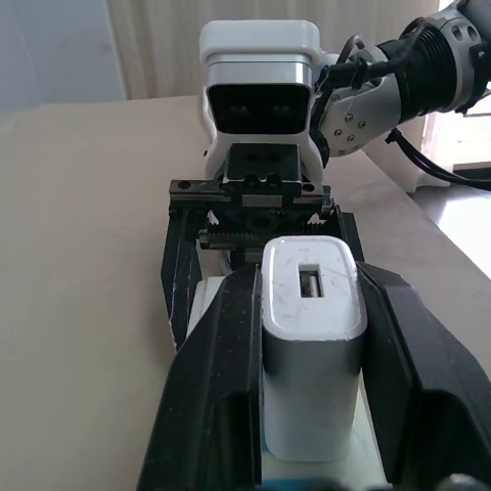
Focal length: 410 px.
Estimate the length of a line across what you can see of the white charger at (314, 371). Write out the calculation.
Real size: about 5.7 cm
Endpoints: (314, 236), (314, 461)
Size in pixels = 461 - 236 = 225 px
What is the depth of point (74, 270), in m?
0.245
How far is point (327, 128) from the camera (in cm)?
25.3
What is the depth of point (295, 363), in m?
0.081
